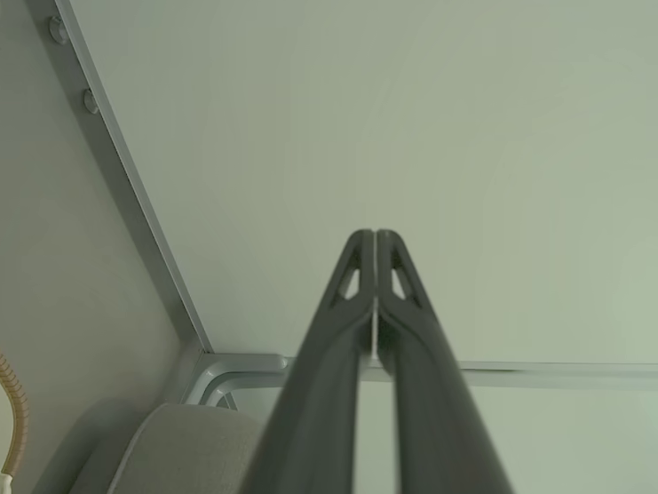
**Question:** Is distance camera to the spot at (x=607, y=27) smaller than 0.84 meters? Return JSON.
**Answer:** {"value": true}

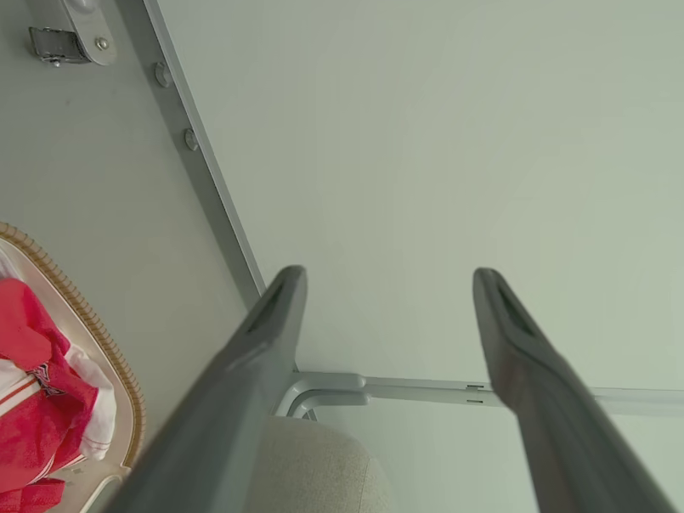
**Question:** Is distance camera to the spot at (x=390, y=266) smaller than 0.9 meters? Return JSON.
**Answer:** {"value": true}

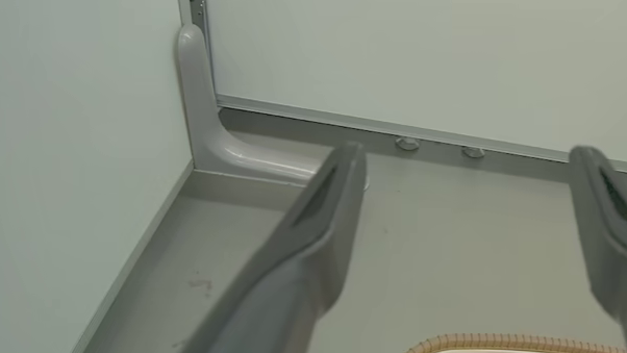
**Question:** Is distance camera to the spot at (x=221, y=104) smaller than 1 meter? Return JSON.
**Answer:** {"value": true}

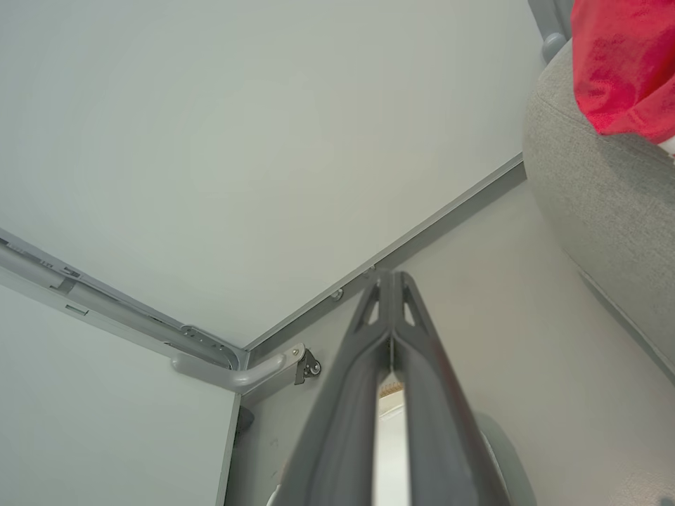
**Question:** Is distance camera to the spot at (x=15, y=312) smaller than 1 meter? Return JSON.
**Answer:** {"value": true}

